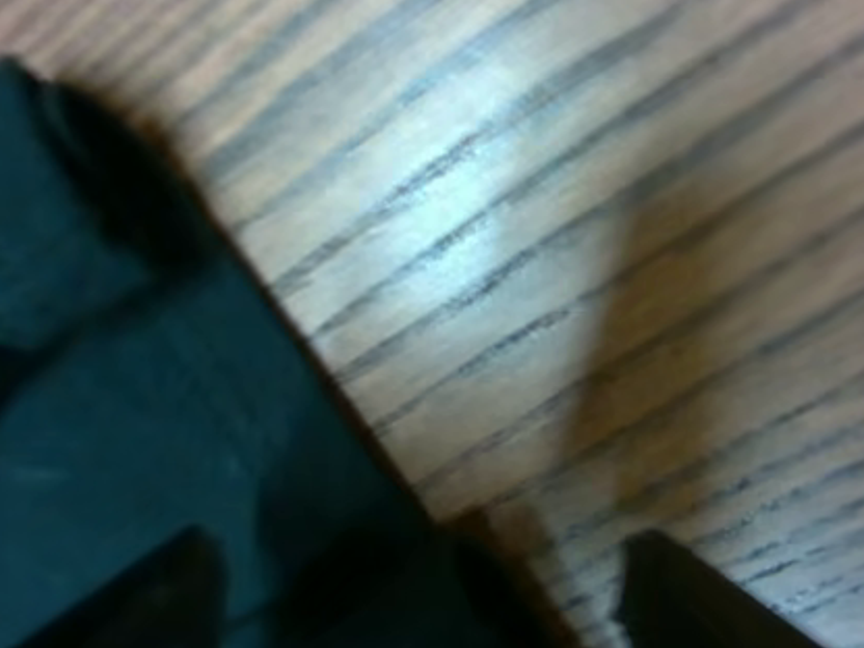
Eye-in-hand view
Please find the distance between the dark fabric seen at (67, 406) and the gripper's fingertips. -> 71 mm
